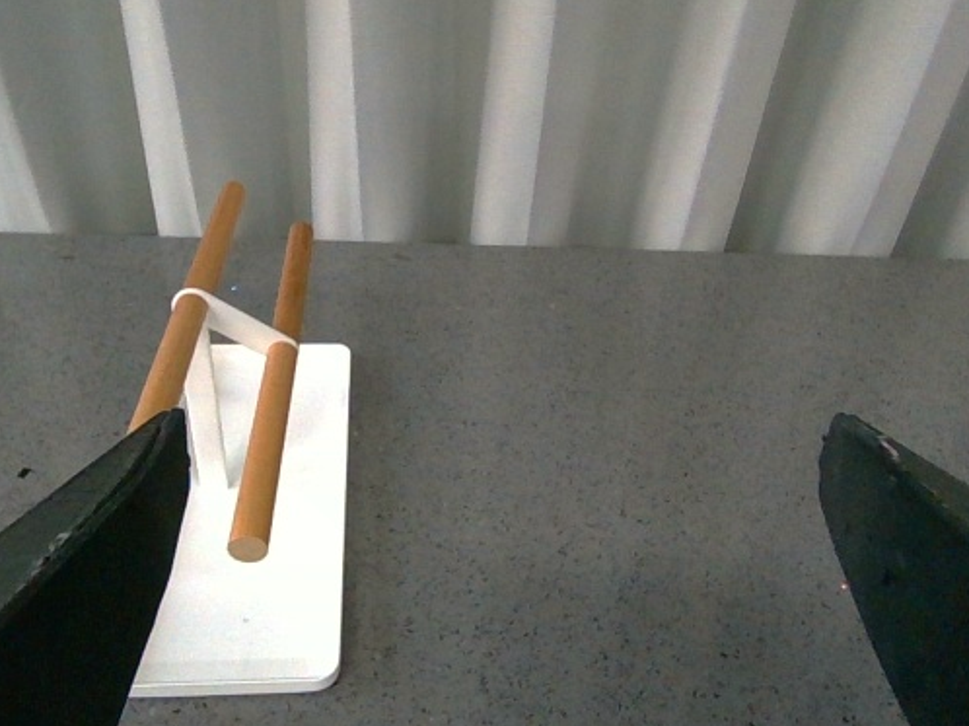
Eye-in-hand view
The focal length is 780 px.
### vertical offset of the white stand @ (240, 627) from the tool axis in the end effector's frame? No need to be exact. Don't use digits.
Twenty-six centimetres down

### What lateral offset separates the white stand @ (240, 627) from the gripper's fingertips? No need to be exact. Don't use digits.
Ten centimetres to the left

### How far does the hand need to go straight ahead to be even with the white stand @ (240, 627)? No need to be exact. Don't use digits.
Sixteen centimetres

